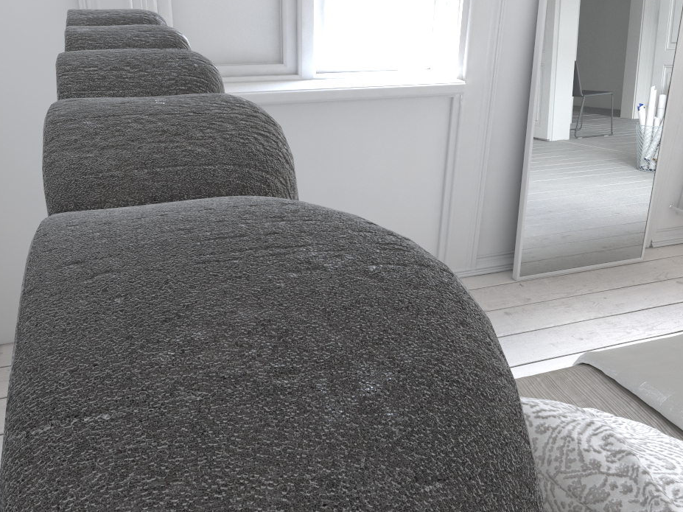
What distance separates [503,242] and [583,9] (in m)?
0.96

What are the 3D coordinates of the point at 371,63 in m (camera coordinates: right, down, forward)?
(0.11, -0.70, 2.36)

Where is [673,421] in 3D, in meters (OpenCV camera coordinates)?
(0.55, 0.27, 1.08)

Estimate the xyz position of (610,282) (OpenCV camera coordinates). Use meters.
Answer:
(1.12, 0.11, 2.72)

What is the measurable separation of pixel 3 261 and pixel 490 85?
70.7 inches

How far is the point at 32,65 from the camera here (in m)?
1.90

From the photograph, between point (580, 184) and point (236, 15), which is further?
point (580, 184)

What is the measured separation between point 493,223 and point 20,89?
180 centimetres

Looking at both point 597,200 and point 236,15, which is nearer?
point 236,15

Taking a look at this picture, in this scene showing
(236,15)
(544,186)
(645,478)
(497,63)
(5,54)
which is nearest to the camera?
(645,478)

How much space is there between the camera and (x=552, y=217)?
8.77 ft

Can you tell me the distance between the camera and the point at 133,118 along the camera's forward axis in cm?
27

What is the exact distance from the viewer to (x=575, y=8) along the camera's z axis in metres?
2.38

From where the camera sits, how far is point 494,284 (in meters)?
2.68

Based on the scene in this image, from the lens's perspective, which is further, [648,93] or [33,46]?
[648,93]

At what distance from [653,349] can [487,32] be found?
1.45 m

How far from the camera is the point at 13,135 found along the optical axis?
196 cm

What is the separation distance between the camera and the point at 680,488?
0.71 m

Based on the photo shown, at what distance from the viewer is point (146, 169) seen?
24cm

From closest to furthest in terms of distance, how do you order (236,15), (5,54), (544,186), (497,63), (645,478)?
1. (645,478)
2. (5,54)
3. (236,15)
4. (497,63)
5. (544,186)

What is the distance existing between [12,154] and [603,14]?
2.12 meters

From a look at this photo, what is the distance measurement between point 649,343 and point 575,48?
1492 millimetres

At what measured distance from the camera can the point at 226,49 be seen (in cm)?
222
